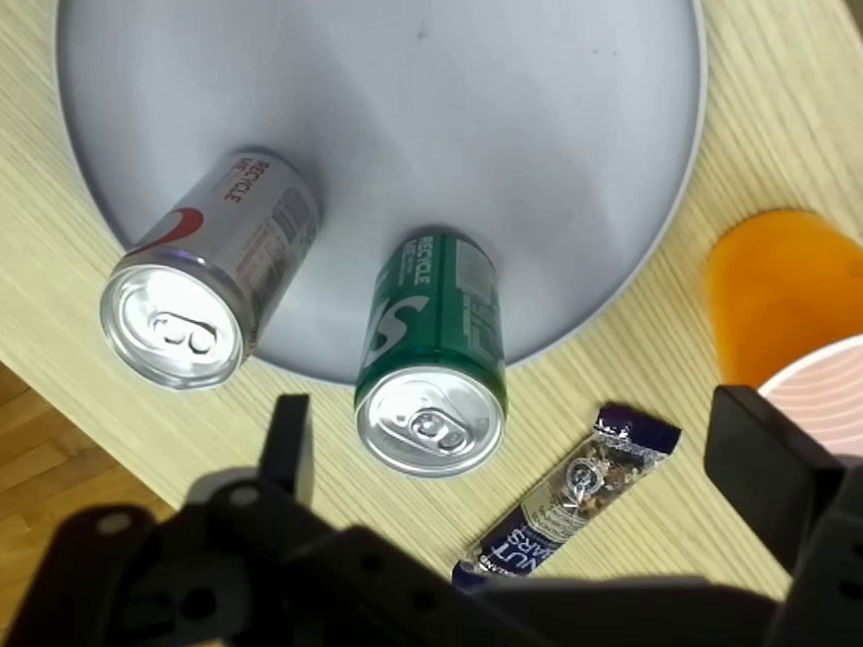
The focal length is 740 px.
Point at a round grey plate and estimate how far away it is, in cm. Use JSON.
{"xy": [508, 102], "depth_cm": 30.0}
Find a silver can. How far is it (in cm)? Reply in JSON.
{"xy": [225, 263], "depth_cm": 25.4}
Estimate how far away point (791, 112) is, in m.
0.290
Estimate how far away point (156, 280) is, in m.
0.249
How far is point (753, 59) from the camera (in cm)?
28.1
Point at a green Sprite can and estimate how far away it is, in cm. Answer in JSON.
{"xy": [434, 344], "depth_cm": 25.9}
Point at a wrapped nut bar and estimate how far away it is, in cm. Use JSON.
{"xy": [567, 495], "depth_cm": 39.4}
